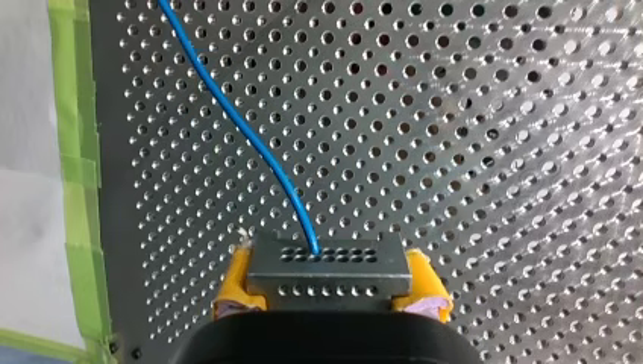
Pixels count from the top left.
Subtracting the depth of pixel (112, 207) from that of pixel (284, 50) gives -3.0 inches.
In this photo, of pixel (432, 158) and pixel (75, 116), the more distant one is pixel (75, 116).
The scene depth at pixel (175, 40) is 13.9 inches.
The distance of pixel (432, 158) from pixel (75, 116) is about 11.9 inches.
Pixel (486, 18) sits 11.5 inches from the camera.
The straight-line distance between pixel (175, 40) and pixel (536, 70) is 10.2 inches.
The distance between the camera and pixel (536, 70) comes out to 11.5 inches.
